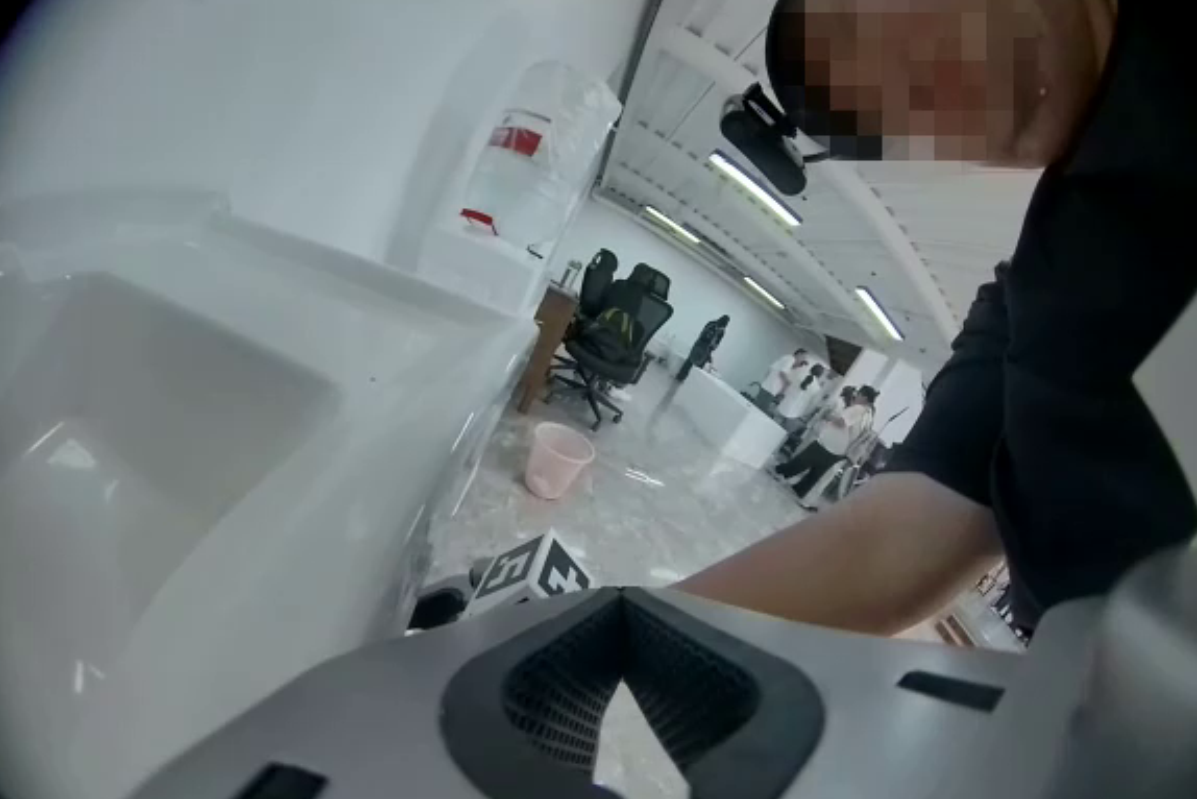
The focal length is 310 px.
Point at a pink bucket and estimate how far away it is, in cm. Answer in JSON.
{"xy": [557, 457], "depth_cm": 121.2}
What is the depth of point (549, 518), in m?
1.243
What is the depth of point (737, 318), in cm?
545.0
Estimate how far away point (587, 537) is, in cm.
130.2
